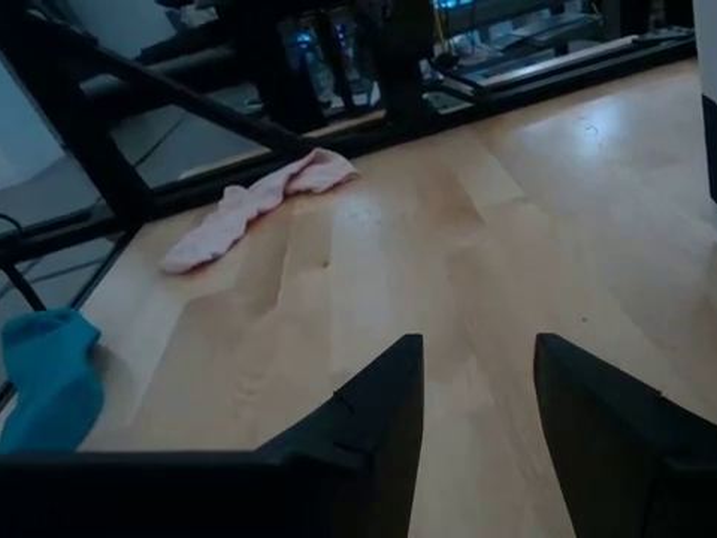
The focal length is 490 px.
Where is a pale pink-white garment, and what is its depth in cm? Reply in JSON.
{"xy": [320, 171], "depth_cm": 54.7}
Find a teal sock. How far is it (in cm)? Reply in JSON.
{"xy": [48, 338], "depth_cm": 35.8}
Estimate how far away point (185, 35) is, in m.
0.929
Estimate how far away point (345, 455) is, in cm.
5.7
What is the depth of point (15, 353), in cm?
35.9
